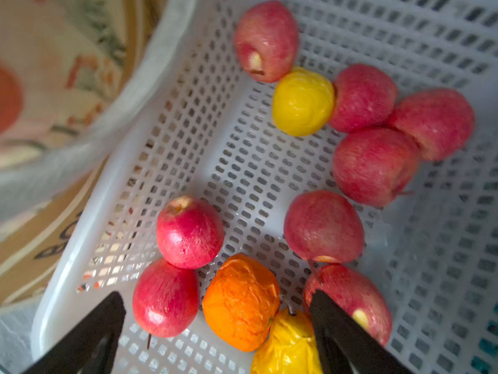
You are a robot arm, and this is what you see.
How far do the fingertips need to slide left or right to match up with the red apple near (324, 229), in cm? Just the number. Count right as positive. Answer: 8.1
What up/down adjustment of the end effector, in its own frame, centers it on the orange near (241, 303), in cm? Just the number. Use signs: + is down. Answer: 6.1
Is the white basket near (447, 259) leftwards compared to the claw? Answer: no
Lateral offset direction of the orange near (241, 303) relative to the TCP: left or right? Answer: right
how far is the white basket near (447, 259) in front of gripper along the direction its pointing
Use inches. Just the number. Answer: 2.0
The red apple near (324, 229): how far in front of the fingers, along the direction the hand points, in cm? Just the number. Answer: 6.5
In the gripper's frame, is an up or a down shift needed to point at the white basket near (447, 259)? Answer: down
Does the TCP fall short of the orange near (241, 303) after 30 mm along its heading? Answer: yes
